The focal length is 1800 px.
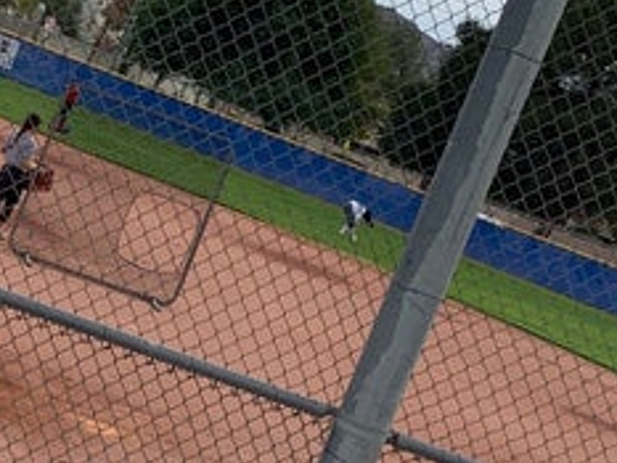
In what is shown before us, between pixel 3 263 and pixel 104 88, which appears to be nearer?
pixel 3 263

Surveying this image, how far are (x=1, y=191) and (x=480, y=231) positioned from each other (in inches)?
545

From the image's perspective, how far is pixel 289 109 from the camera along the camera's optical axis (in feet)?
39.7

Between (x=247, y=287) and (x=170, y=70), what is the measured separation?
12.3 m

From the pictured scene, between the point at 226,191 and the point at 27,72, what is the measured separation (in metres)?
4.31

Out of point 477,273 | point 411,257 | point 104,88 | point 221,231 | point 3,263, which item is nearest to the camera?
point 411,257

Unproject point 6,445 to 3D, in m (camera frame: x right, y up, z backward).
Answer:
(-1.65, -1.18, -9.76)

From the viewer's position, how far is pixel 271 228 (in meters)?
27.8

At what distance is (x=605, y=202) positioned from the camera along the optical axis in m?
13.4

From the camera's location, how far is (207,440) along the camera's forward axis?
11.8 meters

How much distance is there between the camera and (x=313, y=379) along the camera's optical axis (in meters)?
16.4

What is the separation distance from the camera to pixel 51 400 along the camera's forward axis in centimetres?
1113

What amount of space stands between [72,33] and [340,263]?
16829mm

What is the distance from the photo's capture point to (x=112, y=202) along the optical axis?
21154 millimetres

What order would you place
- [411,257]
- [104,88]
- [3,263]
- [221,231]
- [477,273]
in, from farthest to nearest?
[477,273] → [221,231] → [104,88] → [3,263] → [411,257]

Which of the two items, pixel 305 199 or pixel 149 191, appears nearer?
pixel 149 191

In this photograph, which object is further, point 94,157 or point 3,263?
point 94,157

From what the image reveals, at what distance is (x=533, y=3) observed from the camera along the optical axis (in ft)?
13.8

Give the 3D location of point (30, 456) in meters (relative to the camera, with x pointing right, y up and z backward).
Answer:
(-1.50, -1.22, -9.69)

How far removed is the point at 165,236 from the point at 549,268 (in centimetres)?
969

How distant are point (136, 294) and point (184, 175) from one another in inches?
312

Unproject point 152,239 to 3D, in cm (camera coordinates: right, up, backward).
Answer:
(-186, -10, -2139)

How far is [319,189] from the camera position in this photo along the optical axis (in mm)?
28167
